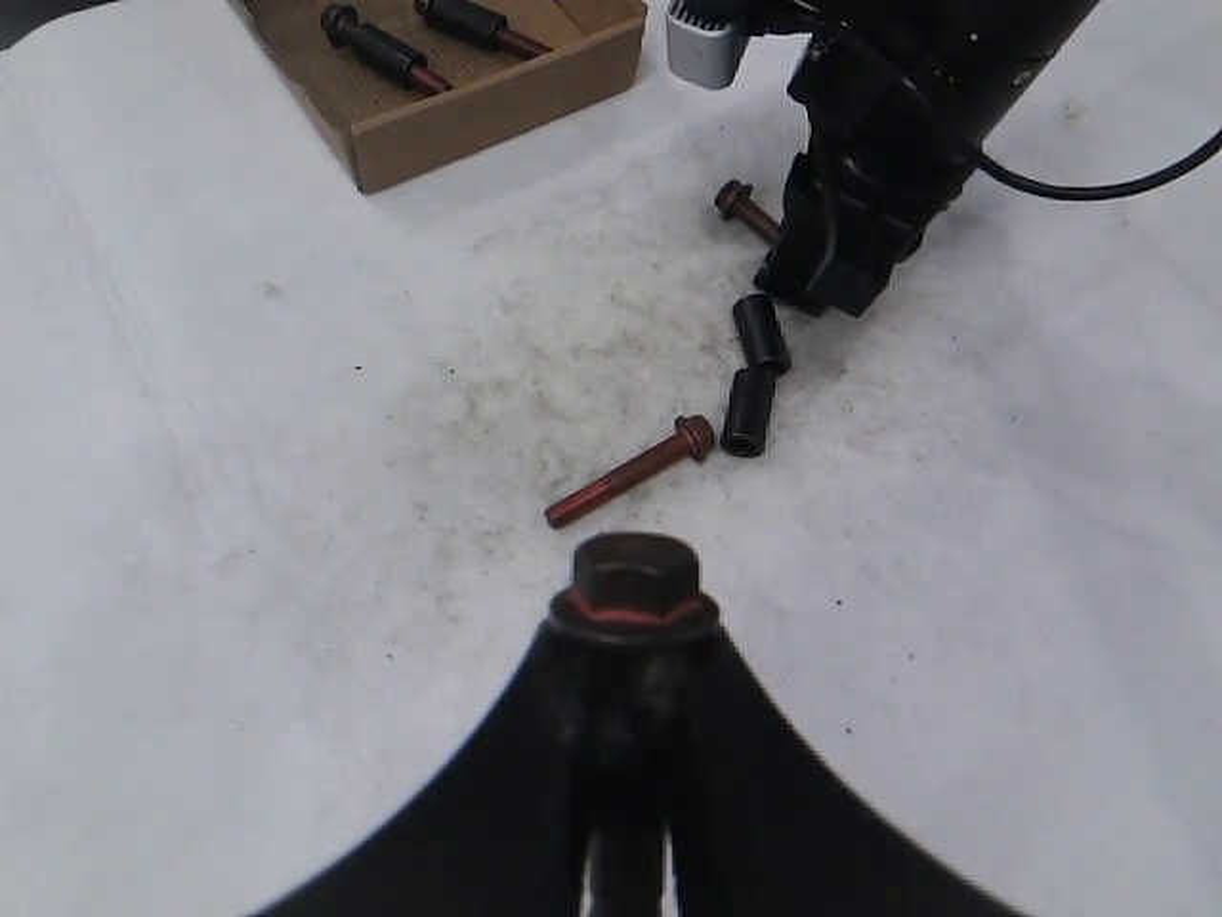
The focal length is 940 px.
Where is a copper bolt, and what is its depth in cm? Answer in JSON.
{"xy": [694, 440], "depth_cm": 37.3}
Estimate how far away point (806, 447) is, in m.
0.390
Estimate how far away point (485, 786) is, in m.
0.077
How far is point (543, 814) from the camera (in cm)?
7.3
